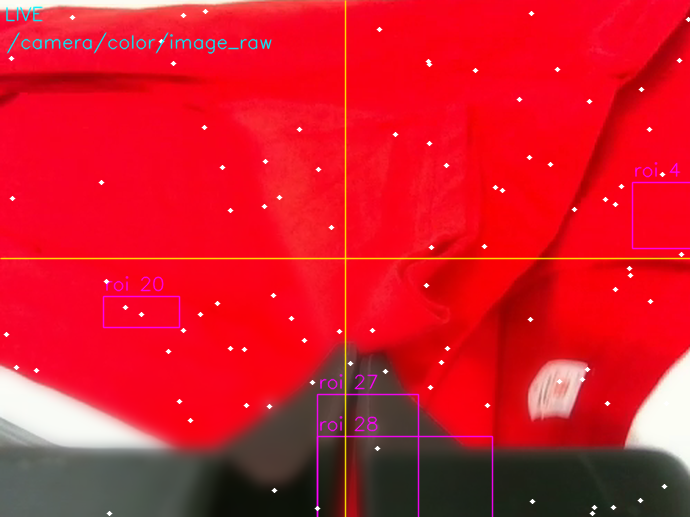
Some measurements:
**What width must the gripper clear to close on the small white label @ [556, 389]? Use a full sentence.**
The small white label @ [556, 389] has a width of 2.1 cm.

